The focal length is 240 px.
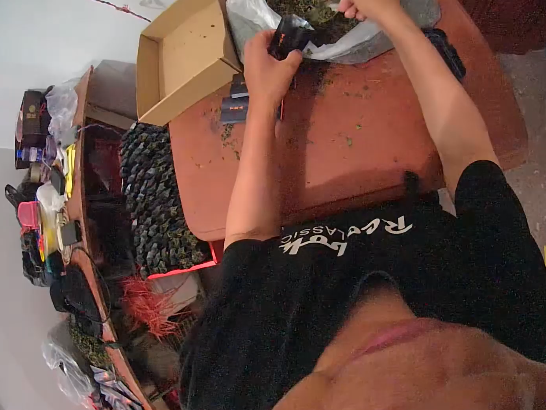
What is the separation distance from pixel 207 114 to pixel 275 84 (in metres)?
0.23

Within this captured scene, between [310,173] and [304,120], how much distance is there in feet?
0.31

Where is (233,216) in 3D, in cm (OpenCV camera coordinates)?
(-6.1, 1.7, 36.7)

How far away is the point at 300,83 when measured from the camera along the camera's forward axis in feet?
1.33

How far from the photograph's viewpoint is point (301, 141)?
41.8cm

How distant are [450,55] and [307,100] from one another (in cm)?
29.0

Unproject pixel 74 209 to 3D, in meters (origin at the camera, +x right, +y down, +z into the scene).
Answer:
(-0.712, 0.023, 0.648)

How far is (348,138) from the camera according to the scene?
0.39 meters

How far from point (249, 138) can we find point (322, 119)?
144 mm

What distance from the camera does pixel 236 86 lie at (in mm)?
444

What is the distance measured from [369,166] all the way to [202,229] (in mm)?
394

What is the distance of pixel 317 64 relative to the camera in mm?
390

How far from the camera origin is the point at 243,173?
351mm

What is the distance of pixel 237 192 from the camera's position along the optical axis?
360mm

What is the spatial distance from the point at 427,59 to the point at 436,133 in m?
0.10

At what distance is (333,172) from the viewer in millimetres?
403

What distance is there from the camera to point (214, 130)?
491 millimetres

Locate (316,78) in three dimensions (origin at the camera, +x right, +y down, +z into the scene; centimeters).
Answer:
(7.8, -23.0, 39.3)
